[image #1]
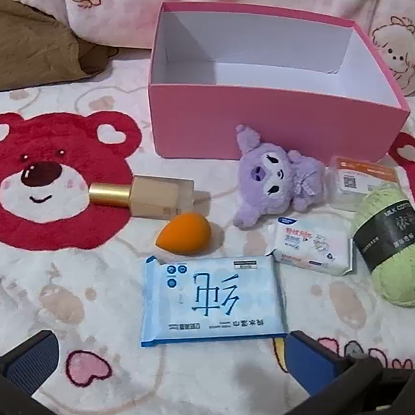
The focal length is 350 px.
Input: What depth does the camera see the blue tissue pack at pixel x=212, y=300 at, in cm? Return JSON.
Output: {"estimate_cm": 30.1}
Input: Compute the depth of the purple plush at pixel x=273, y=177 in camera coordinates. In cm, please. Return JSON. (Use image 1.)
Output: {"estimate_cm": 34.6}
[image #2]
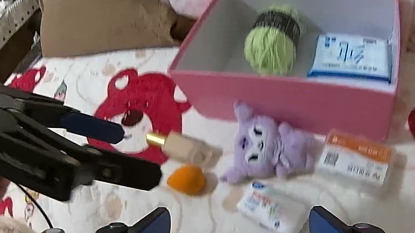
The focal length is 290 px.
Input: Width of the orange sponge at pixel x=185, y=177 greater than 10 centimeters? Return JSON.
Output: {"estimate": false}
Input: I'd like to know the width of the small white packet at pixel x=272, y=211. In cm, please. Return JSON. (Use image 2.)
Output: {"estimate_cm": 4.8}
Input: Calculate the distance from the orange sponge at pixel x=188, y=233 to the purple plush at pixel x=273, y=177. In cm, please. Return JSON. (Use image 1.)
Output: {"estimate_cm": 11.0}
